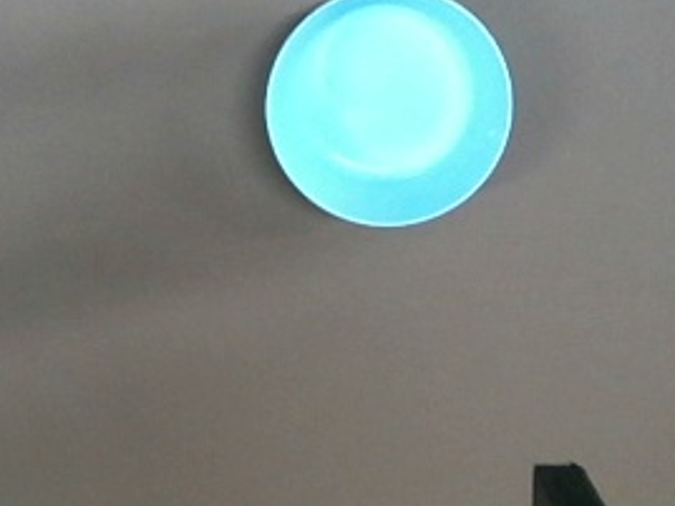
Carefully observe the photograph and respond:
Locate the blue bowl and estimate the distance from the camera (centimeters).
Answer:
[389,106], 51.2 centimeters

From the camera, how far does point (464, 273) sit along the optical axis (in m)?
0.55

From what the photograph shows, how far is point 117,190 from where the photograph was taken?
0.53 m

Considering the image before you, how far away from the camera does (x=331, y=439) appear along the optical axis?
0.58 meters

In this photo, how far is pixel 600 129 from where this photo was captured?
523mm

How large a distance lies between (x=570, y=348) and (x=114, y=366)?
10.15 inches

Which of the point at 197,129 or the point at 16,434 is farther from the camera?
the point at 16,434

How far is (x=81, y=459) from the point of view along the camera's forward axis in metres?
0.58

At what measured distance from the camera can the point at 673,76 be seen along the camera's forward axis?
51.4 cm

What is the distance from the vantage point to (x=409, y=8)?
0.49 m

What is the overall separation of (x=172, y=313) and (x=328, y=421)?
0.361 ft

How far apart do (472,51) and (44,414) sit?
0.32 metres

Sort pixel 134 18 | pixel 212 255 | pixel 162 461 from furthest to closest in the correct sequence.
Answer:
pixel 162 461
pixel 212 255
pixel 134 18

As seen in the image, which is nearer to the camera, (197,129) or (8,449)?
(197,129)

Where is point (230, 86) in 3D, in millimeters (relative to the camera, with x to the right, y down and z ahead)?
(-57, -88, 510)

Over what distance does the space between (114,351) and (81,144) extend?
0.12 m

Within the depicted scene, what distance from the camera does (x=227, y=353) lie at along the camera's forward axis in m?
0.56

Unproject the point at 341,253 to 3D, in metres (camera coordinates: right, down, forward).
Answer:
(0.002, -0.001, 0.543)
